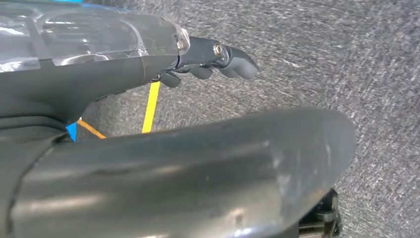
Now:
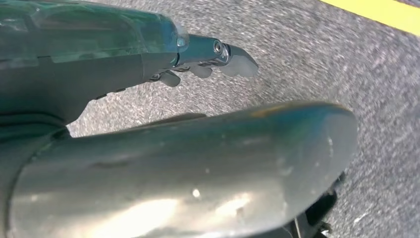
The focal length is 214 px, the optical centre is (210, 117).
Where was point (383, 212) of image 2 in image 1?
out of view
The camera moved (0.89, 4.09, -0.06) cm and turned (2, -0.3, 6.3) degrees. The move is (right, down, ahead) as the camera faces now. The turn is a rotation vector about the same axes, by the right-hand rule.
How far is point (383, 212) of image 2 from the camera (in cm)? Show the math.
Match in image 1: out of view, so can't triangulate
Estimated depth ≈ 44.2 cm
